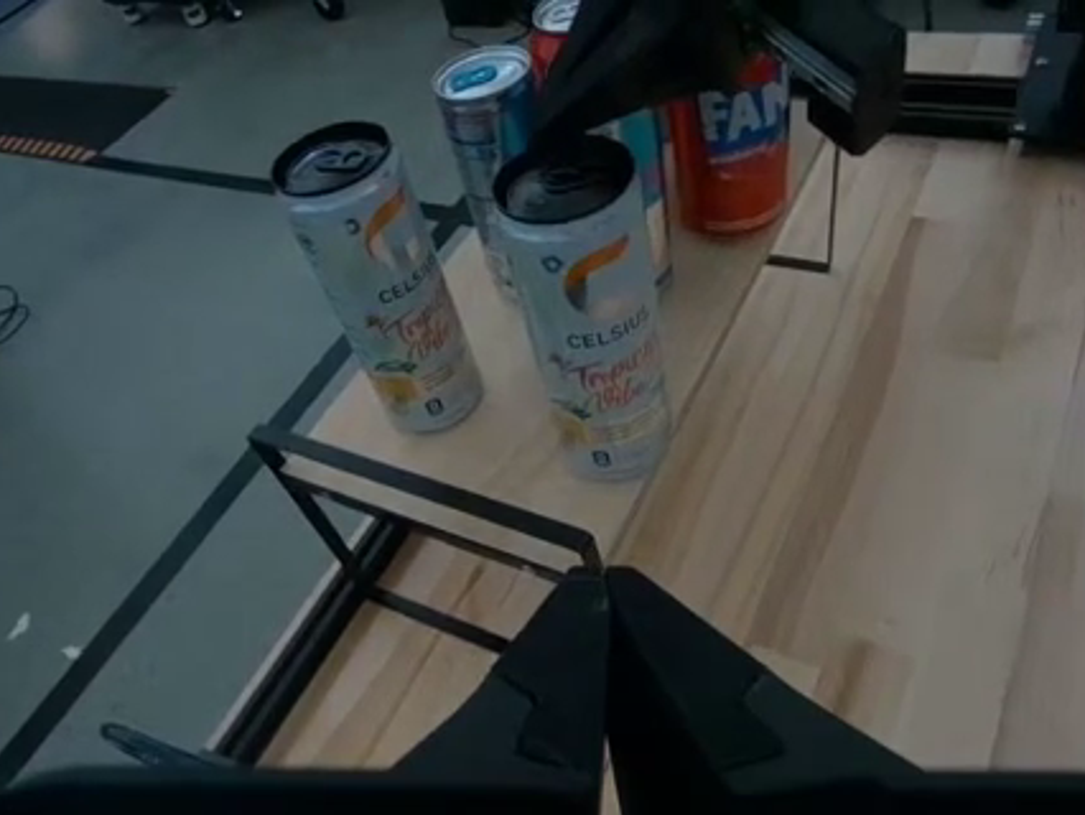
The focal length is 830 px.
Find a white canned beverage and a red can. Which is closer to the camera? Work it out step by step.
White canned beverage: at (337, 169), depth ≈ 34.8 cm
Red can: at (727, 126), depth ≈ 43.7 cm
Comparison: 34.8 < 43.7
Closer: white canned beverage
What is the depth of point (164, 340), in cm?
221.5
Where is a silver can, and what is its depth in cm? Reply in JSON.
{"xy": [485, 80], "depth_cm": 41.2}
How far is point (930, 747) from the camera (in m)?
0.439
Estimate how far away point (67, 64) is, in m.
3.582
